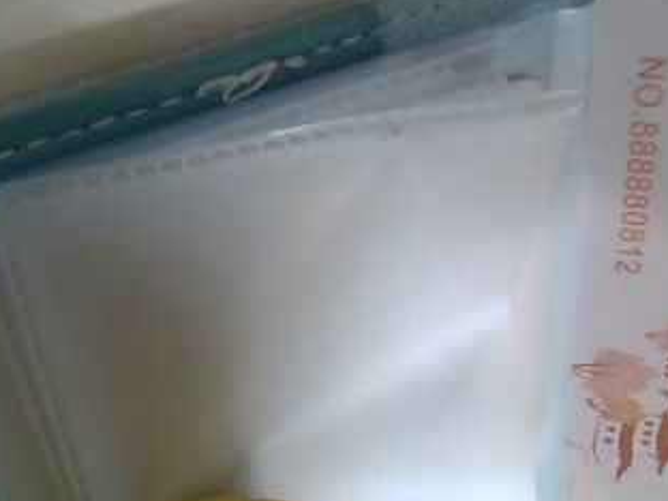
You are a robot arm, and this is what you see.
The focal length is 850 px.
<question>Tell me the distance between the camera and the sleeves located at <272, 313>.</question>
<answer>The scene depth at the sleeves located at <272, 313> is 85 mm.</answer>
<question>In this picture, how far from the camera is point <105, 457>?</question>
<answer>Point <105, 457> lies at roughly 83 mm from the camera.</answer>
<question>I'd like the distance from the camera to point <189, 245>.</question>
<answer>Point <189, 245> is at a depth of 78 mm.</answer>
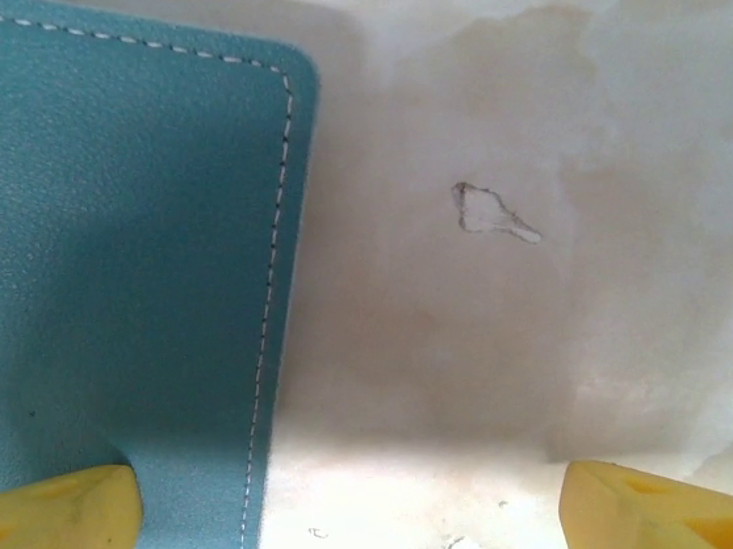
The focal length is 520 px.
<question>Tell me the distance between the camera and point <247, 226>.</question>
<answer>The scene depth at point <247, 226> is 77 mm.</answer>
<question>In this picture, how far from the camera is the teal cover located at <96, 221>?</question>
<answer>The teal cover located at <96, 221> lies at roughly 74 mm from the camera.</answer>
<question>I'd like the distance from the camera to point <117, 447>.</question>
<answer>Point <117, 447> is at a depth of 87 mm.</answer>
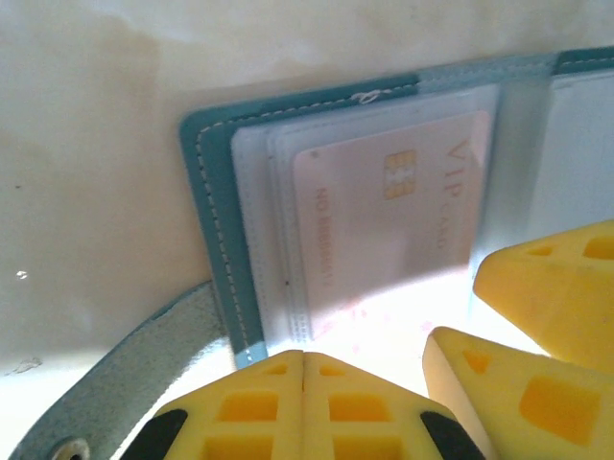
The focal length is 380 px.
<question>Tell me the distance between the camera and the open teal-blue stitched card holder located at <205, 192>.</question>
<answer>The scene depth at the open teal-blue stitched card holder located at <205, 192> is 82 mm.</answer>
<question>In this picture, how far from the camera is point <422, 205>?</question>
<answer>Point <422, 205> lies at roughly 94 mm from the camera.</answer>
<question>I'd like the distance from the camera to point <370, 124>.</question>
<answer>Point <370, 124> is at a depth of 87 mm.</answer>
